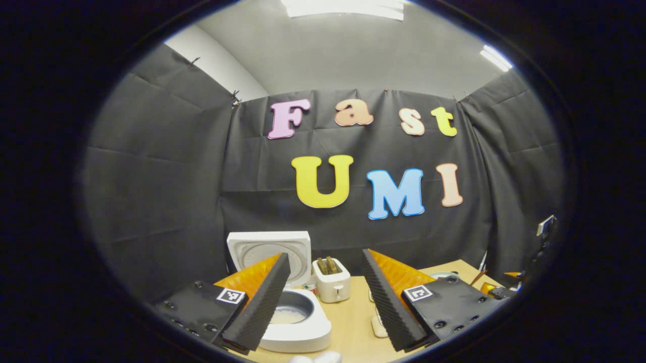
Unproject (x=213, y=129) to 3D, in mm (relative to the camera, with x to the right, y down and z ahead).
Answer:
(-774, -436, 891)

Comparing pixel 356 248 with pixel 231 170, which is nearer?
pixel 356 248

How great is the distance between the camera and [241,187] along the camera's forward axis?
95.4 centimetres

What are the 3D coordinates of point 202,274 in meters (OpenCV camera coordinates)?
(-0.718, 0.617, 0.605)

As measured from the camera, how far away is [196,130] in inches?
28.92

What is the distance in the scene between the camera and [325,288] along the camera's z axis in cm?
51.6

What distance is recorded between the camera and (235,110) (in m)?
1.089

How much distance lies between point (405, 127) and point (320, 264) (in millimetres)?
1048

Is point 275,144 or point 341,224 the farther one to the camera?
point 275,144

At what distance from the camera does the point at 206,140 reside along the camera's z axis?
0.834 meters

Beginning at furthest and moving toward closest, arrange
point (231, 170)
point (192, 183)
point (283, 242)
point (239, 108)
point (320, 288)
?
point (239, 108)
point (231, 170)
point (192, 183)
point (320, 288)
point (283, 242)

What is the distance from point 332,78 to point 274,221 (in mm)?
2487

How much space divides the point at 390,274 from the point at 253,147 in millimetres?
1107

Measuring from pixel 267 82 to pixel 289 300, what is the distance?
10.669 feet

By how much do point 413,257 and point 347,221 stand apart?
21.17 inches

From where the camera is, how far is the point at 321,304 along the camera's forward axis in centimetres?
50.9

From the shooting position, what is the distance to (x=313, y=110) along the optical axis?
1.028 meters

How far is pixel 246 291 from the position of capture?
75 mm

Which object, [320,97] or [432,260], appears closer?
[432,260]

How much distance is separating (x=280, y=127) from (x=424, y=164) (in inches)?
39.23

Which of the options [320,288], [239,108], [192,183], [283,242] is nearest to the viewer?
[283,242]

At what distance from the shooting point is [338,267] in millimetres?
651

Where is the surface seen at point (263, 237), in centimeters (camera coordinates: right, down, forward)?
(-17.6, 18.3, 43.1)
